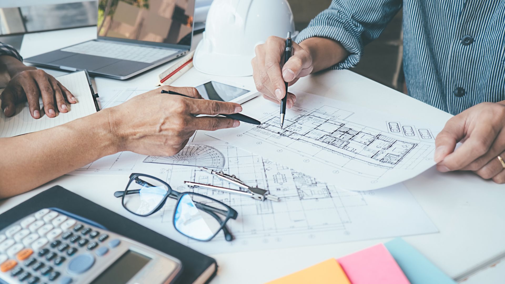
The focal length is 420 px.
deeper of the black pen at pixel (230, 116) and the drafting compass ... The black pen
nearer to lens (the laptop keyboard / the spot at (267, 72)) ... The spot at (267, 72)
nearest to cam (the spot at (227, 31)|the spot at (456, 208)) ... The spot at (456, 208)
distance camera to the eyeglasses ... 44.8 centimetres
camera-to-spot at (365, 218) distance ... 43.4 centimetres
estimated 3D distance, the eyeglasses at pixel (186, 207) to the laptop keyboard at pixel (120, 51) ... 57.0 centimetres
